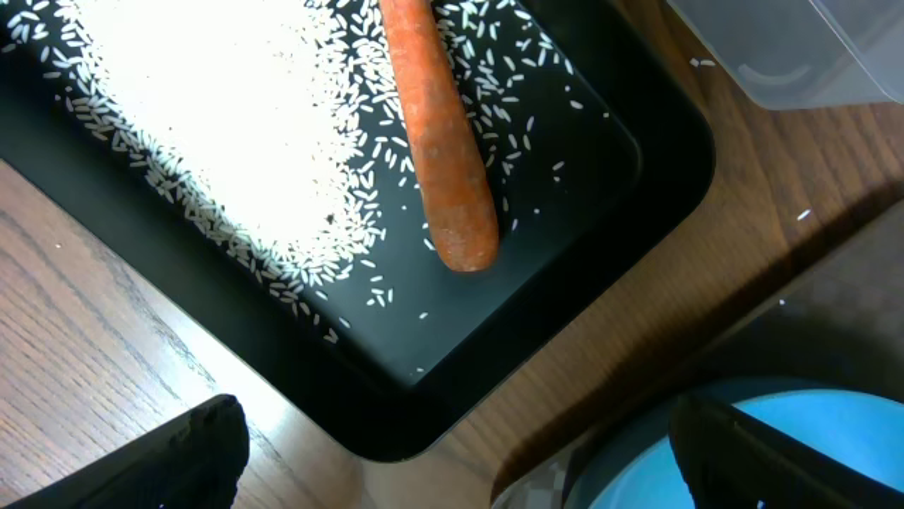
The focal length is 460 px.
The left-right offset of the black tray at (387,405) with respect to the end effector is three centimetres to the left.
Pointing the TCP at the carrot stick means moving it in the image up.
In the gripper's forward direction, the gap from the tips to the carrot stick measures ten centimetres.
